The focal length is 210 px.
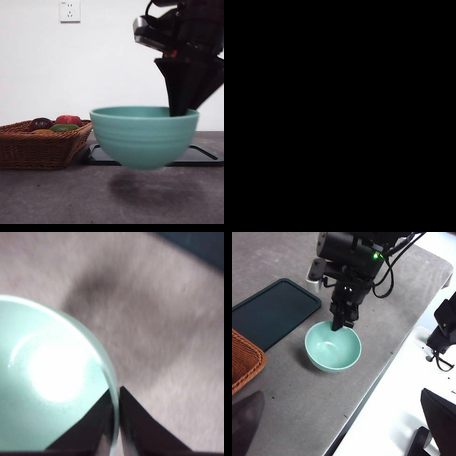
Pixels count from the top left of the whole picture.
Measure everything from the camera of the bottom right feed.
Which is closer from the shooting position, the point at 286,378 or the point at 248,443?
the point at 248,443

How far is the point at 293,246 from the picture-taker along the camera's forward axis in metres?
0.794

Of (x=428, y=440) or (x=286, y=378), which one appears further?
(x=286, y=378)

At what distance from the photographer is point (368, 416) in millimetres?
458

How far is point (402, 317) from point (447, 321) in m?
0.176

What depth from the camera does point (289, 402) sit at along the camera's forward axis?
44.8cm

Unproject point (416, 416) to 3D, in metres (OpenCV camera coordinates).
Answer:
(0.161, 0.161, 0.475)

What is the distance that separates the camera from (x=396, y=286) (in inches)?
29.80

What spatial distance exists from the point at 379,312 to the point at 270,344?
1.111ft

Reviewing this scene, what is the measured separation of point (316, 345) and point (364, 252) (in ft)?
0.786

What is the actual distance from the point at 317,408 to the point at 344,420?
0.062 metres

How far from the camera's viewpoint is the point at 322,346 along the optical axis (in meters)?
0.517

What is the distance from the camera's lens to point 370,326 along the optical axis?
61.9 centimetres

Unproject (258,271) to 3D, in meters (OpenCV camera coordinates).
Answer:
(-0.270, -0.229, 0.676)

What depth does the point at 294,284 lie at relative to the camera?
659 millimetres

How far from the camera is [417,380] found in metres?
0.532

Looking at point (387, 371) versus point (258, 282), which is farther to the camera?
point (258, 282)

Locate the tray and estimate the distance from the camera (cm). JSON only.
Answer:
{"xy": [268, 312], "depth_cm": 58.1}
